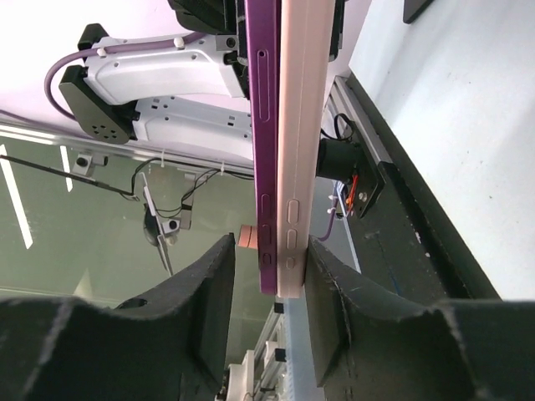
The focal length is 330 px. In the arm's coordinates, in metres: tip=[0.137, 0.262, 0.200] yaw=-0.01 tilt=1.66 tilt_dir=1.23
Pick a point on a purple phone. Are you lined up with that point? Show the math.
Purple phone: at (262, 12)
Spot straight below the gripper: right of the picture
Gap right in the picture ≈ 0.087 m (measured parallel to the ground, though from here the point appears left of the landing spot)
Gap up in the picture ≈ -0.013 m
Picture right, in the arm's axes = (cos(yaw), sin(yaw)) = (cos(-0.01), sin(-0.01)) = (1.000, -0.010)
Picture up, in the arm's axes = (-sin(yaw), cos(yaw)) = (0.010, 1.000)
Move = gap right * picture right + gap up * picture up = 0.087 * (1.000, -0.010) + (-0.013) * (0.010, 1.000) = (0.087, -0.014) m
New position = tip + move = (0.137, 0.262) + (0.087, -0.014) = (0.224, 0.248) m
Length of the move = sqrt(0.087^2 + (-0.014)^2) = 0.088 m
Lined up (within 0.02 m)? 0.088 >= 0.02, so no
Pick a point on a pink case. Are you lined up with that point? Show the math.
Pink case: at (305, 18)
Spot straight below the gripper: right of the picture
Gap right in the picture ≈ 0.089 m (measured parallel to the ground, though from here the point appears left of the landing spot)
Gap up in the picture ≈ -0.023 m
Picture right, in the arm's axes = (cos(yaw), sin(yaw)) = (cos(-0.01), sin(-0.01)) = (1.000, -0.010)
Picture up, in the arm's axes = (-sin(yaw), cos(yaw)) = (0.010, 1.000)
Move = gap right * picture right + gap up * picture up = 0.089 * (1.000, -0.010) + (-0.023) * (0.010, 1.000) = (0.089, -0.024) m
New position = tip + move = (0.137, 0.262) + (0.089, -0.024) = (0.226, 0.238) m
Length of the move = sqrt(0.089^2 + (-0.024)^2) = 0.092 m
Lined up (within 0.02 m)? 0.092 >= 0.02, so no
